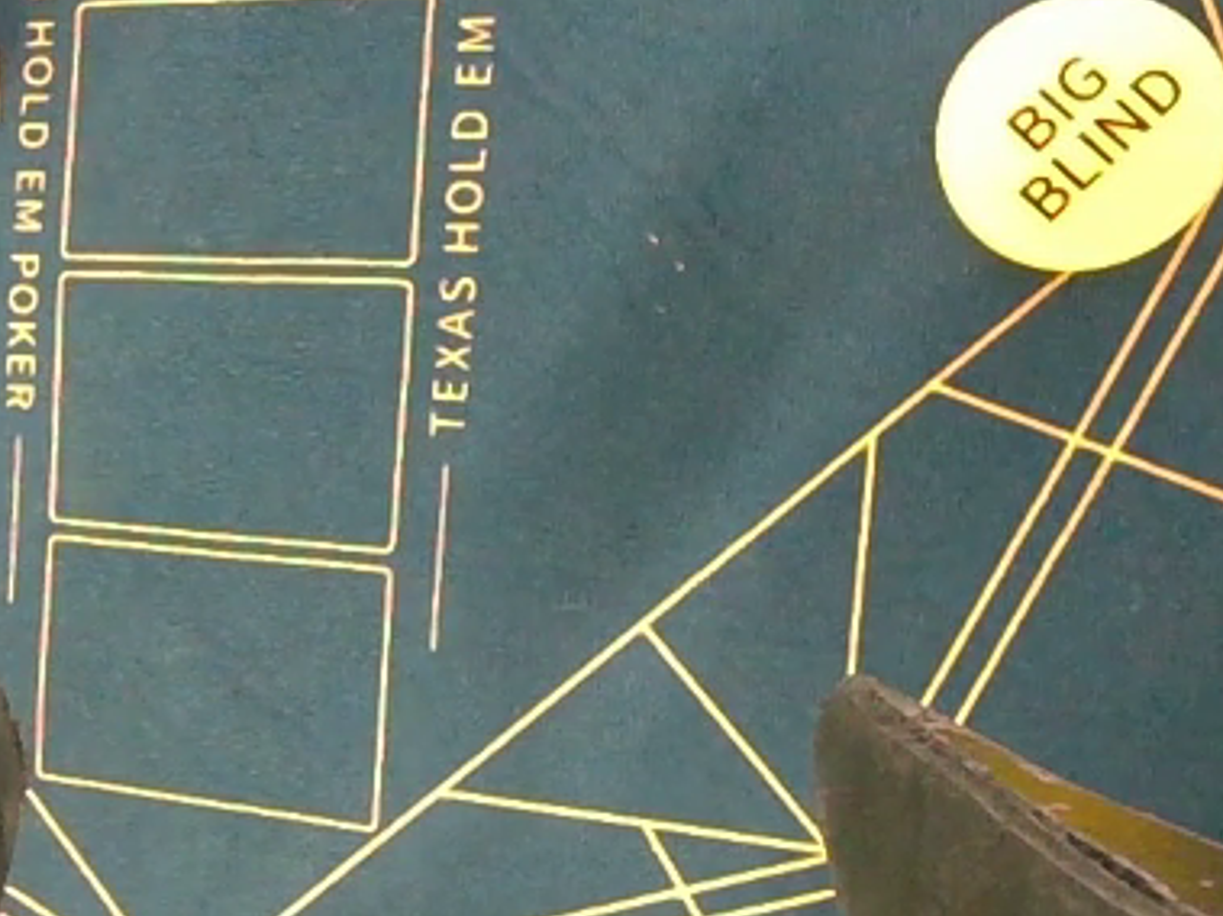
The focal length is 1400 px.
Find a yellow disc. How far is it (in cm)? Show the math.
Pixel: (1085, 104)
Edges: (1024, 8), (1145, 250)
Size in the image = sqrt((1145 - 1024)**2 + (250 - 8)**2) = 271 px
Actual size ~ 5.1 cm
Depth = focal length * actual size / size in the image = 1400 * 5.1 / 271 = 26.3 cm
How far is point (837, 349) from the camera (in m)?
0.277
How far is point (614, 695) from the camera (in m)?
0.295
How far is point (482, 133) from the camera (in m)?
0.298
